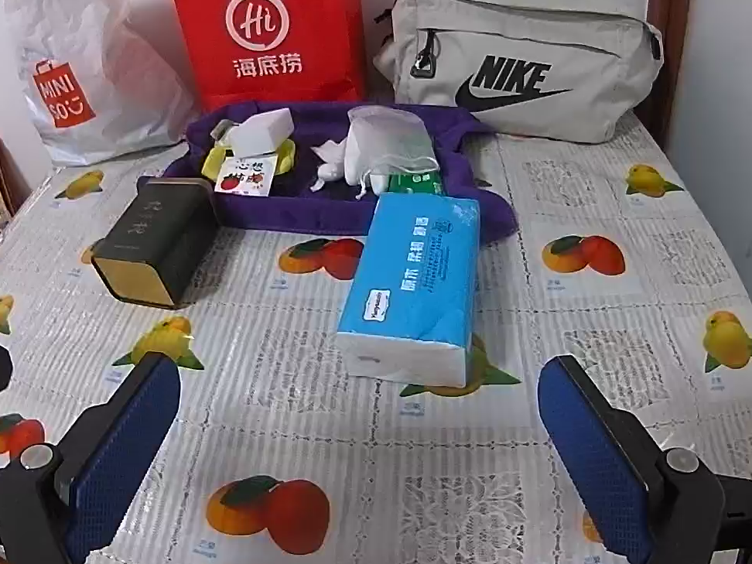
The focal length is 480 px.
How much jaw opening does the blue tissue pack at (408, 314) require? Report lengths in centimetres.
8.7 cm.
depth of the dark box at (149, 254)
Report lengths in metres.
0.379 m.
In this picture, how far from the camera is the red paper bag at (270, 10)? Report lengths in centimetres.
54.3 cm.
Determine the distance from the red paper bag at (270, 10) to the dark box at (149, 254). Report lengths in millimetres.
344 mm.
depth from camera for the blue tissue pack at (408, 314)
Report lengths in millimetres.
313 mm.
